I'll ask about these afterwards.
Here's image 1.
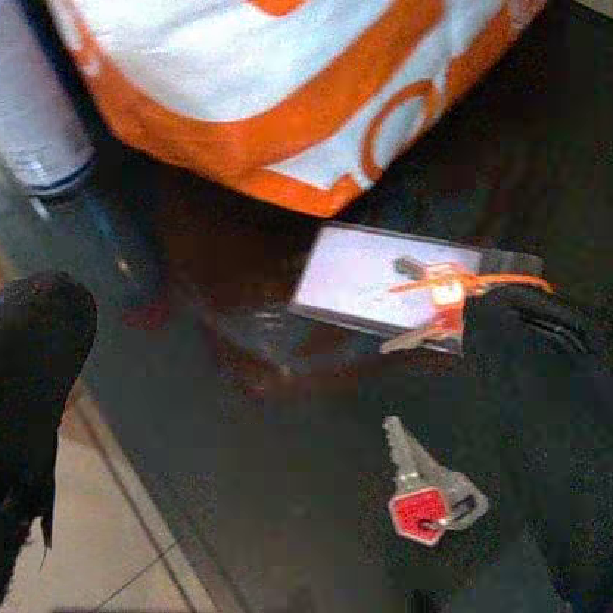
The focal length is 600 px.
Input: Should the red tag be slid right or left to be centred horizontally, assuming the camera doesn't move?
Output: left
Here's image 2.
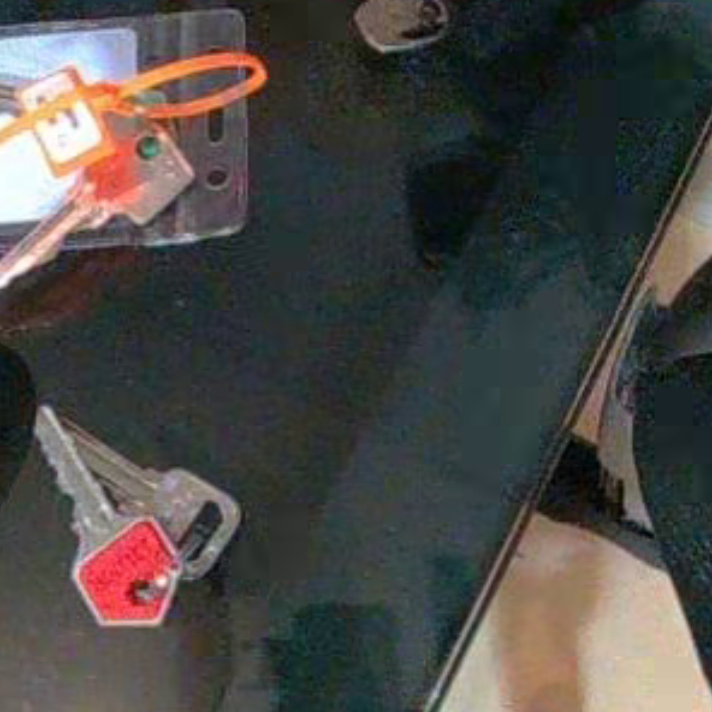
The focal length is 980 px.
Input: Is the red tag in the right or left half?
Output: left
